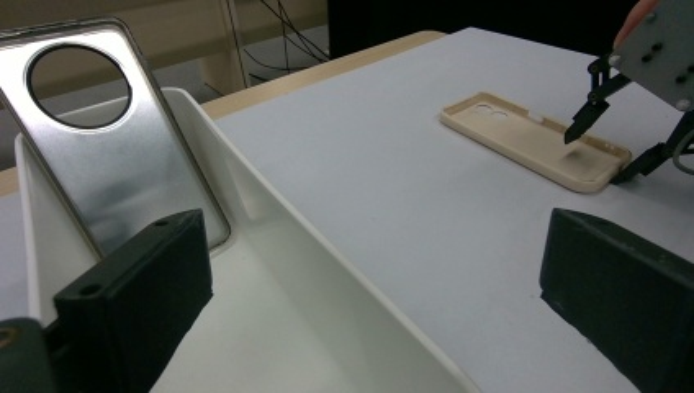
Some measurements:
<question>Estimate how far from the lens the surface at 627,249 is.</question>
<answer>67 mm</answer>
<question>ok so the surface at 179,123 and the surface at 51,289, which one is further away from the camera in this shot</question>
<answer>the surface at 179,123</answer>
<question>Looking at this photo, what's the depth of the surface at 527,89?</question>
<answer>437 mm</answer>
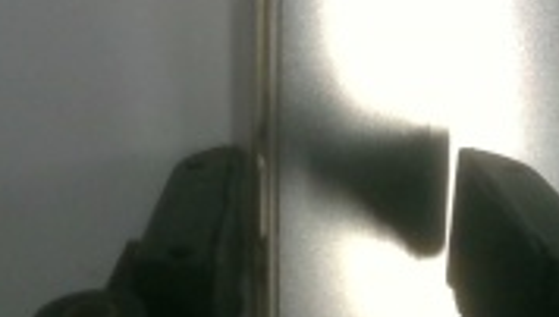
<question>Estimate how far from the lens the surface at 274,240 is.</question>
<answer>115 mm</answer>
<question>Looking at this photo, what's the depth of the surface at 472,262?</question>
<answer>90 mm</answer>
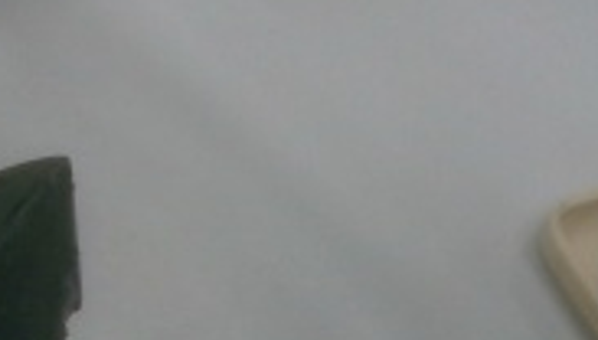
<question>Estimate how far from the lens the surface at 478,17 is.</question>
<answer>285 mm</answer>
<question>Looking at this photo, what's the depth of the surface at 514,152?</question>
<answer>245 mm</answer>
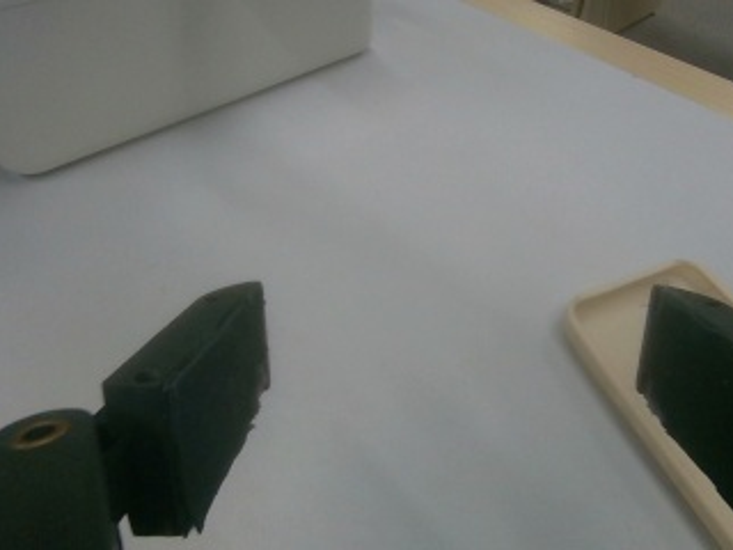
<question>Estimate how far from the lens the surface at 399,63 is.</question>
<answer>367 mm</answer>
<question>Looking at this photo, what's the depth of the surface at 85,122?</question>
<answer>295 mm</answer>
